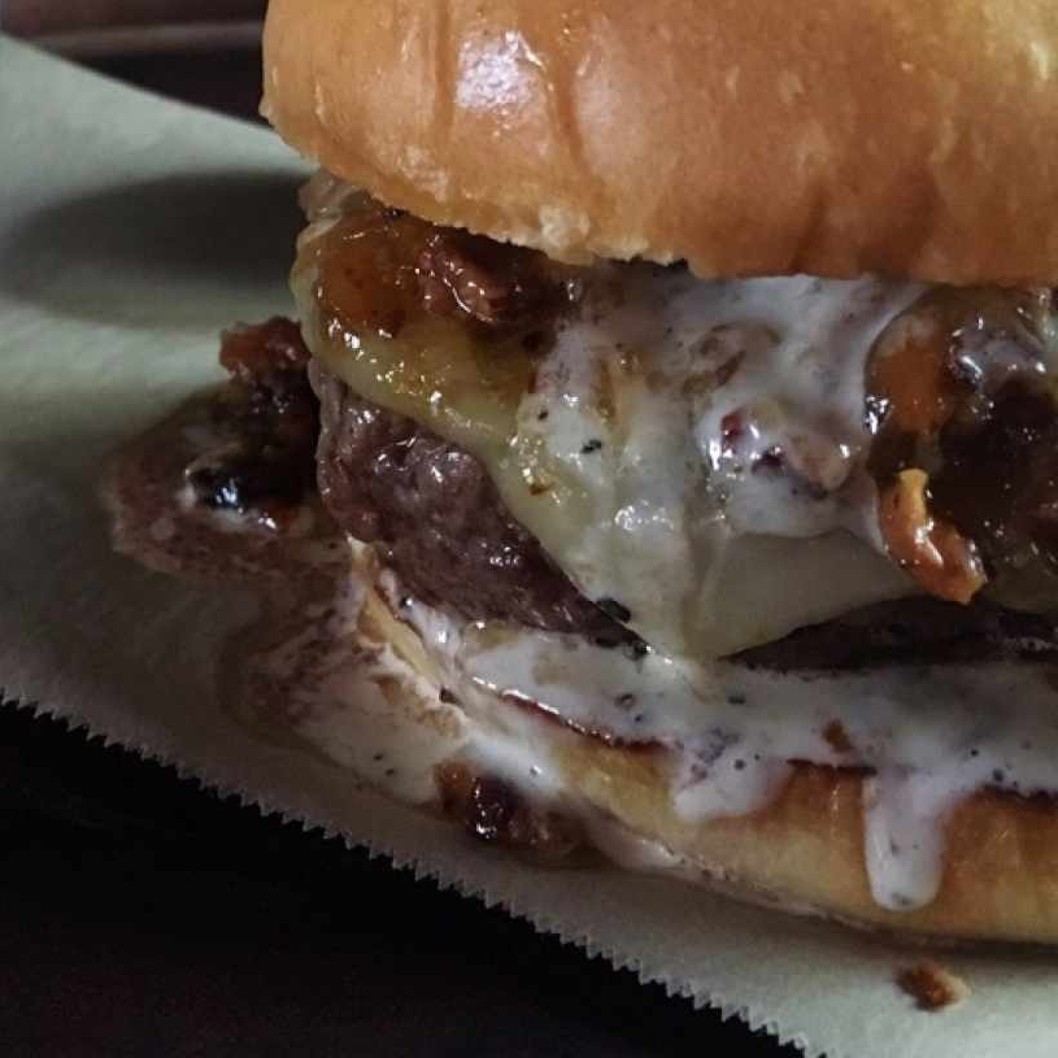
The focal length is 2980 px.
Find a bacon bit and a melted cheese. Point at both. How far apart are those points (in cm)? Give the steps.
Bacon bit: at (506, 815), depth ≈ 32.8 cm
Melted cheese: at (678, 448), depth ≈ 31.1 cm
Difference in the image plane ≈ 4.5 cm
Depth difference = 32.8 - 31.1 = 1.7 cm
Total distance = sqrt(difference in the image plane^2 + depth difference^2) = sqrt(4.5^2 + 1.7^2) = 4.8 cm
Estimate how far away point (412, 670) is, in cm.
36.0
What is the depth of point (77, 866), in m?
0.33
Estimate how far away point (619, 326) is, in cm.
31.7
